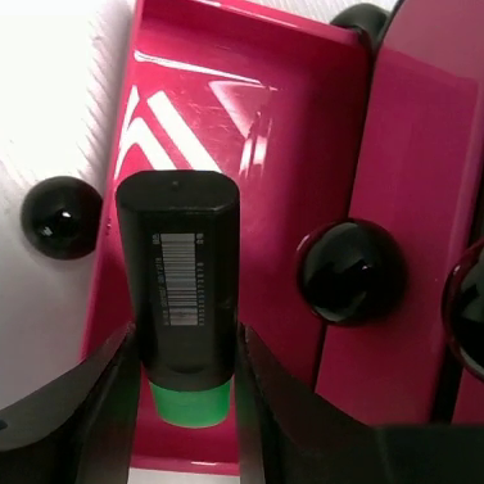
Input: Would the green cap at pixel x=190, y=410 need a longer hook than the green-capped marker at pixel x=179, y=217 to pull it in to the camera?
Output: Yes.
Input: Rejecting the object shown lower in the frame, which of the green-capped marker at pixel x=179, y=217 or the green cap at pixel x=190, y=410 would be chosen?
Output: The green-capped marker.
